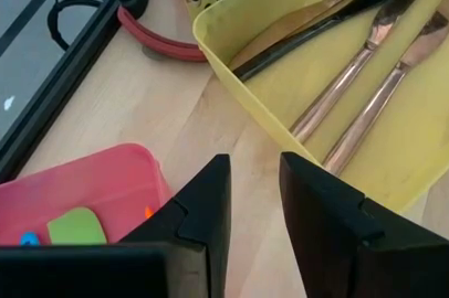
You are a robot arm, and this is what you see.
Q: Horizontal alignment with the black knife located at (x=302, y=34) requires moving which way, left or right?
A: right
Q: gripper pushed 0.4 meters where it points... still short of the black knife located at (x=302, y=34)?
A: No
